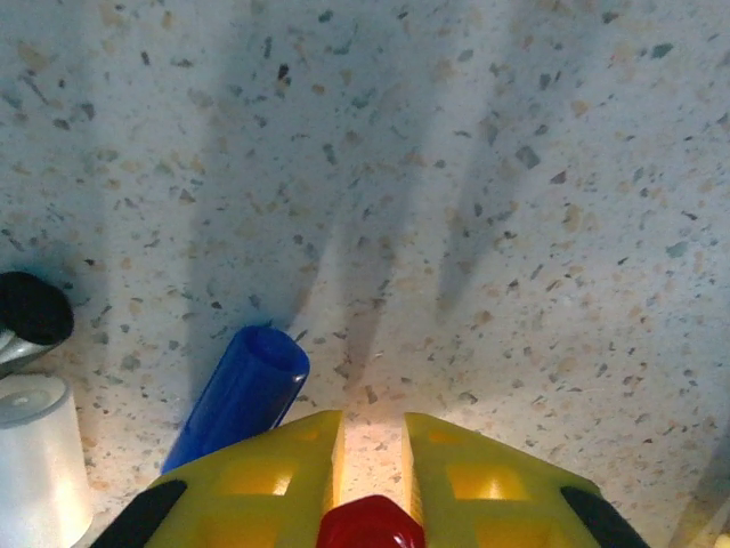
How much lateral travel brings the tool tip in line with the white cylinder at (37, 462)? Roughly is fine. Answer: Left 6 cm.
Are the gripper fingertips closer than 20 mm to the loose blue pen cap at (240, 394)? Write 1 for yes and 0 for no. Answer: 0
